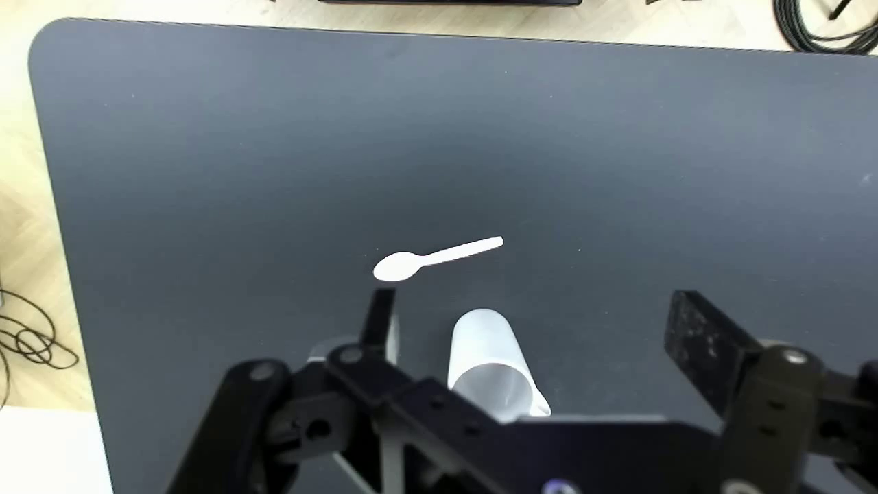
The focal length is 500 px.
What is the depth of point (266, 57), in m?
0.503
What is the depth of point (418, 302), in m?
0.584
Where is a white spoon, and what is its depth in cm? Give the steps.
Location: (400, 265)
Opposite edges: (373, 275), (478, 240)
Apparent span = sqrt((478 - 373)**2 + (275 - 240)**2) = 111 px
Actual span ~ 12.4 cm
Depth = focal length * actual span / apparent span = 500 * 12.4 / 111 = 55.9 cm
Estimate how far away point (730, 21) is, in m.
1.145
